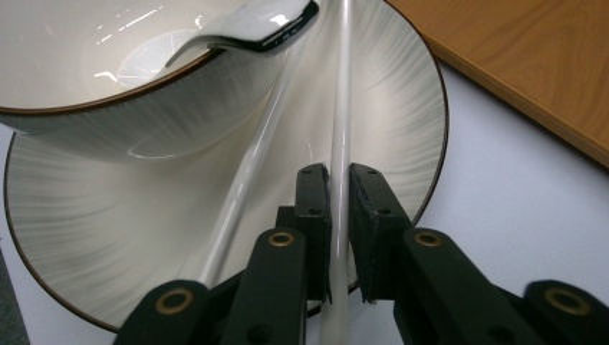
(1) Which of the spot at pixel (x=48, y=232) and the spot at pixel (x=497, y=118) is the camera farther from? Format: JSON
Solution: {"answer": "spot at pixel (x=497, y=118)"}
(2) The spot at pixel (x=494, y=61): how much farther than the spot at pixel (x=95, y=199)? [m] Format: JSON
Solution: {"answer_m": 0.021}
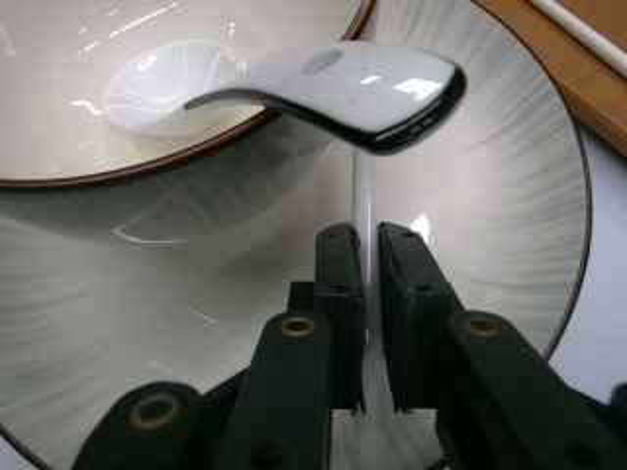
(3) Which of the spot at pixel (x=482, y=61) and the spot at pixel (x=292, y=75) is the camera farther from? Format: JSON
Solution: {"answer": "spot at pixel (x=482, y=61)"}
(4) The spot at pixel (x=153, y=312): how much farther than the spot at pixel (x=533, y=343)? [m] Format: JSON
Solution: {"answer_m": 0.034}
